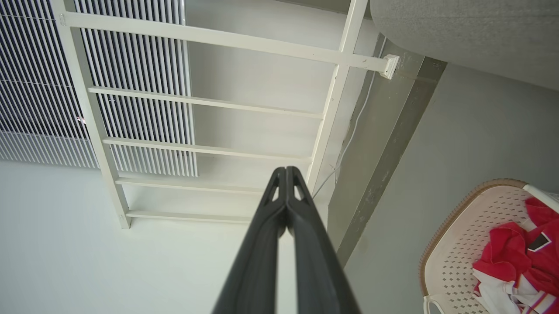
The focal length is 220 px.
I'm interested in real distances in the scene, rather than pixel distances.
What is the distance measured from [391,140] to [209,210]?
34.33 inches

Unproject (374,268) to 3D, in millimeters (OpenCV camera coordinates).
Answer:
(362, 433, 809)

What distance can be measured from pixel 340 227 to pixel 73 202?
4.381ft

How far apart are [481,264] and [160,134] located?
41.42 inches

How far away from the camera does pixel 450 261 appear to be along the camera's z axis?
0.41 metres

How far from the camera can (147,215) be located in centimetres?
102.3

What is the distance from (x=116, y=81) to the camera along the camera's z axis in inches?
30.06

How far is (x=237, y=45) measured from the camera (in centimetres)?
65.2

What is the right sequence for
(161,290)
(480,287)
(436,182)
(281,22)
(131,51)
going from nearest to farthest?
(480,287), (436,182), (131,51), (281,22), (161,290)

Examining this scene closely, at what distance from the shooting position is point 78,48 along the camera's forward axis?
2.118 ft

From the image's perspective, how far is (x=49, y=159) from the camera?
1072 mm

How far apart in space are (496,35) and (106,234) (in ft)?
4.66

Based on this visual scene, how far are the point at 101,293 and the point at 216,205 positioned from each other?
0.64 meters

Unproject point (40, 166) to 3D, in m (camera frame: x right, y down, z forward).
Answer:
(-1.282, 0.056, 1.078)

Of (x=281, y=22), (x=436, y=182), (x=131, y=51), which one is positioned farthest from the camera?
(x=281, y=22)

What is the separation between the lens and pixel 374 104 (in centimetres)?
79.4

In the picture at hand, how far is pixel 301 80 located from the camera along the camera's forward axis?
0.95 m

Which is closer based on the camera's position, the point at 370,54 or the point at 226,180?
the point at 370,54

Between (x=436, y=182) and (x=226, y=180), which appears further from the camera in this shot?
(x=226, y=180)

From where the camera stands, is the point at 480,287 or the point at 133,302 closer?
the point at 480,287

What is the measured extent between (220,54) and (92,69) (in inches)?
18.06

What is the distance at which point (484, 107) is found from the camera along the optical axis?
461mm

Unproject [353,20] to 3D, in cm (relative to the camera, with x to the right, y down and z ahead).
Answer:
(21.8, -40.3, 62.8)
